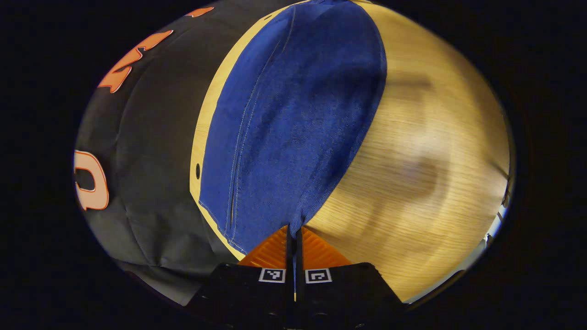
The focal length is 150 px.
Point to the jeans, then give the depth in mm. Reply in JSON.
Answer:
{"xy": [293, 123], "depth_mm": 163}

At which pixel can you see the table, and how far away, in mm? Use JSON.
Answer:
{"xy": [412, 183], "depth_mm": 92}

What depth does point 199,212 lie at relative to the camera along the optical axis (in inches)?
24.58

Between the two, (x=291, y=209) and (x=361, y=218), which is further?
(x=291, y=209)

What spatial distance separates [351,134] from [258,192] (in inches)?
5.90

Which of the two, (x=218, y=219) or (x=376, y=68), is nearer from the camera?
(x=376, y=68)

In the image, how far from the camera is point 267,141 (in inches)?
7.45

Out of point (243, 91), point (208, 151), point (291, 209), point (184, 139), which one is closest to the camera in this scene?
point (291, 209)

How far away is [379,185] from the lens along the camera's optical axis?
0.112 metres

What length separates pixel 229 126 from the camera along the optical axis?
26.6cm

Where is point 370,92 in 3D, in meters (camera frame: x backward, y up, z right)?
(-0.107, 0.081, 0.073)

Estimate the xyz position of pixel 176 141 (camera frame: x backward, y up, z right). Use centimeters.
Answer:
(-47.0, 12.7, -49.6)

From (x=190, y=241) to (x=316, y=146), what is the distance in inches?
32.38

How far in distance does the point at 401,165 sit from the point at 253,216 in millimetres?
210

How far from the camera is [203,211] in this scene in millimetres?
436

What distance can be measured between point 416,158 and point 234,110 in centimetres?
30.0

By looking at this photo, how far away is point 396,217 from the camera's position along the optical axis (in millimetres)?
99

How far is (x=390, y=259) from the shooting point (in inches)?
3.78

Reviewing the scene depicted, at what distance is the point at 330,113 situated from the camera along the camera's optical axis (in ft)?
0.439
